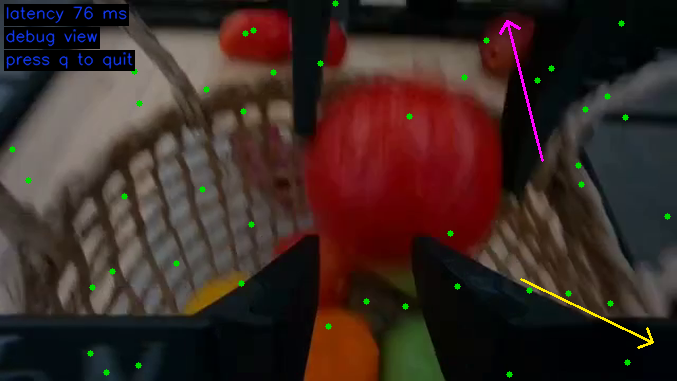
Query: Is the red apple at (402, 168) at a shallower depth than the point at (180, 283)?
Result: Yes
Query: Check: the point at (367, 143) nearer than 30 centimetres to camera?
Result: Yes
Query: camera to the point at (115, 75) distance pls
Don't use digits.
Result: Fifty-one centimetres
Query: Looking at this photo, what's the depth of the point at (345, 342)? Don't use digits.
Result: Twenty-six centimetres
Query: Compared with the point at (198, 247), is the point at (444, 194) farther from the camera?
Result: No
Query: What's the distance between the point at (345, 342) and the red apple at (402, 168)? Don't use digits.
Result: Eighteen centimetres
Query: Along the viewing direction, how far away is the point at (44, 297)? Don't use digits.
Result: Thirteen centimetres
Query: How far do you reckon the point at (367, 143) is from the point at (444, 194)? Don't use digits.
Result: Three centimetres
